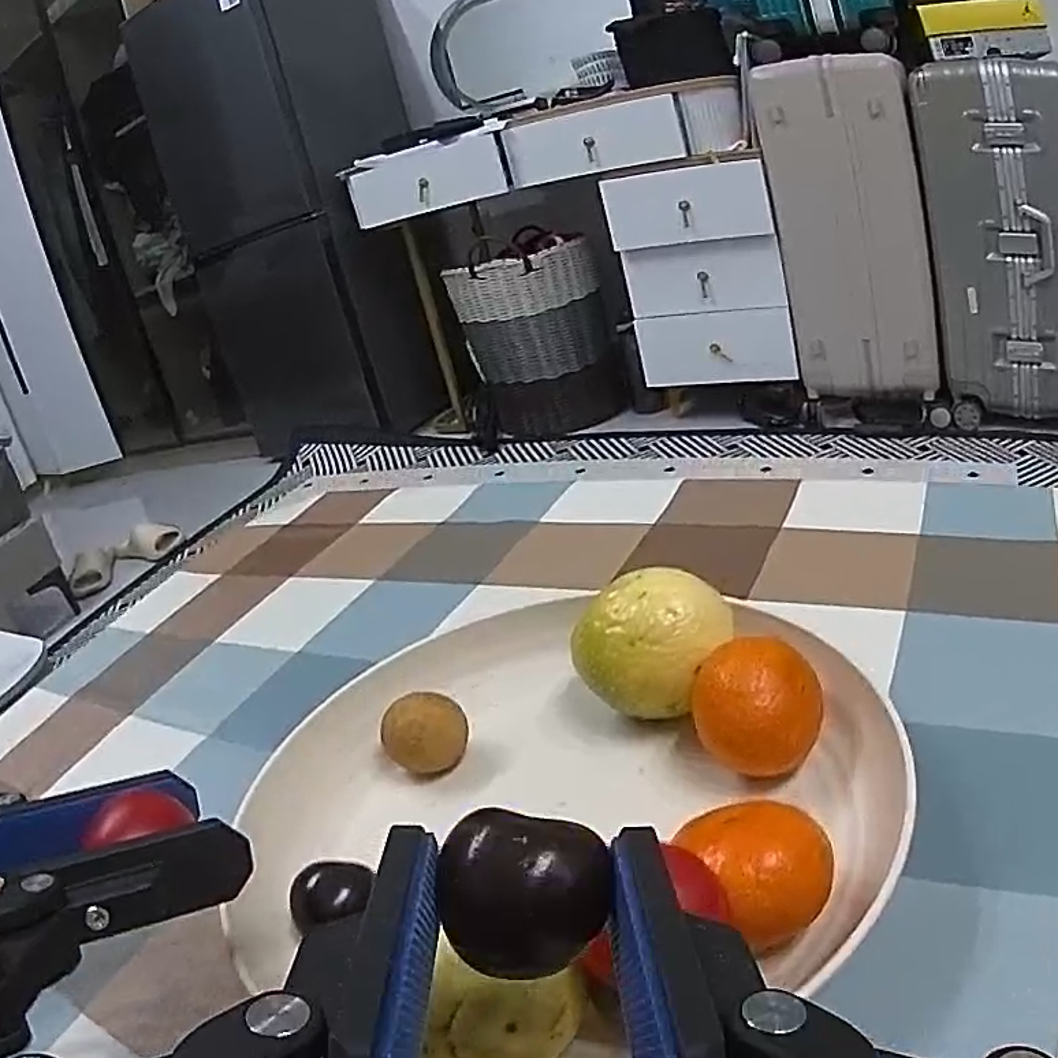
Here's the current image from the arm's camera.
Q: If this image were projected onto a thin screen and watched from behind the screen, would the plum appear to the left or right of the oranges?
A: right
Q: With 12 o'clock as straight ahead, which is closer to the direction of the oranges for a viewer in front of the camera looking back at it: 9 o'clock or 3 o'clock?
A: 9 o'clock
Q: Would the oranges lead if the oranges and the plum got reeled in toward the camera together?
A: no
